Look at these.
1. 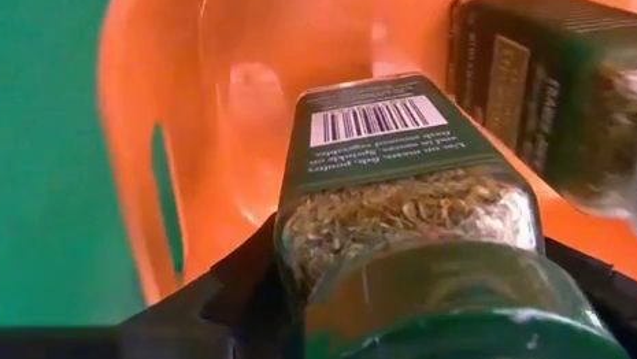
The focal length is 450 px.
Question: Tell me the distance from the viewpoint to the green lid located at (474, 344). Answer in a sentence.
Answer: The camera is separated from the green lid located at (474, 344) by 5.3 centimeters.

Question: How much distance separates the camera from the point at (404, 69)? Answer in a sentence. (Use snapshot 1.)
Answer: From where the picture was taken, the point at (404, 69) is about 17.1 centimeters away.

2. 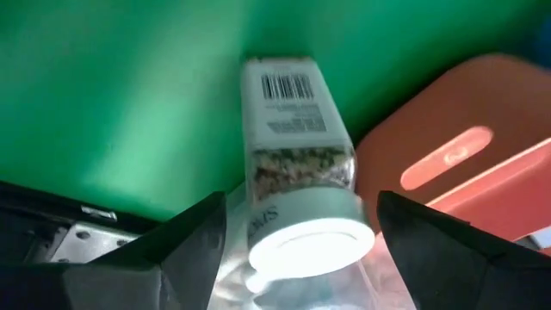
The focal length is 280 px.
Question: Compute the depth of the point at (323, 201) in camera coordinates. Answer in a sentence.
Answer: Measured from the camera, the point at (323, 201) is 8.7 centimeters away.

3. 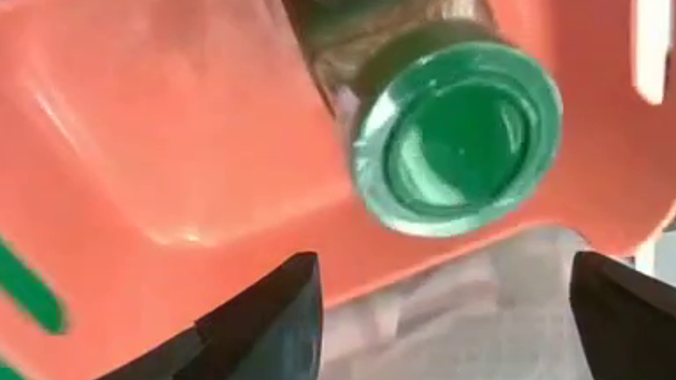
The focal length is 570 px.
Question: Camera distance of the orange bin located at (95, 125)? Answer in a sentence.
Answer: The orange bin located at (95, 125) lies at roughly 20.7 centimeters from the camera.

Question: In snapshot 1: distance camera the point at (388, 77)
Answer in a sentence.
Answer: The distance from the camera to the point at (388, 77) is 13.1 centimeters.

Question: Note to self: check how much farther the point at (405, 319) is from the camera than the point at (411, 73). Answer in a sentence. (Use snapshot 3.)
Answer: Depth-wise, the point at (405, 319) exceeds the point at (411, 73) by 10.0 centimeters.

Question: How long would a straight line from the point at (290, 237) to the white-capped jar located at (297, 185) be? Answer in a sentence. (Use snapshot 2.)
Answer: The distance from the point at (290, 237) to the white-capped jar located at (297, 185) is 1.7 centimeters.

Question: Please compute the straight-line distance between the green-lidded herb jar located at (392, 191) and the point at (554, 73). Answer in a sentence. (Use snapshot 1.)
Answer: From the green-lidded herb jar located at (392, 191) to the point at (554, 73) it is 7.4 centimeters.

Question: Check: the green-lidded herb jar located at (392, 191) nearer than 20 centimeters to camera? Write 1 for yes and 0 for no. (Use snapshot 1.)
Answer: 1

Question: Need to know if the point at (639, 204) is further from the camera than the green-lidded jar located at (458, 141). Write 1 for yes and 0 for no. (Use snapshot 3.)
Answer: 1

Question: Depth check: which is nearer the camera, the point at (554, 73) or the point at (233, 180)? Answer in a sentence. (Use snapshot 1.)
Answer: Looking at the point at (554, 73) and the point at (233, 180), the camera sits closer to the point at (554, 73).

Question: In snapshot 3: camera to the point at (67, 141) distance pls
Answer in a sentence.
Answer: The range from the camera to the point at (67, 141) is 20.6 centimeters.

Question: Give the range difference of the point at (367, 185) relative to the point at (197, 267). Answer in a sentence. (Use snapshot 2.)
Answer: Seen from the camera, the point at (367, 185) lies further off than the point at (197, 267) by about 9.8 centimeters.

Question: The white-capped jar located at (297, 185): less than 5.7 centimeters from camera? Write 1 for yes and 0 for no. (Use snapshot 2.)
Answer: 0

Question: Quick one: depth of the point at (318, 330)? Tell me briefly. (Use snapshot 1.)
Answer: The point at (318, 330) sits 6.2 centimeters from the camera.

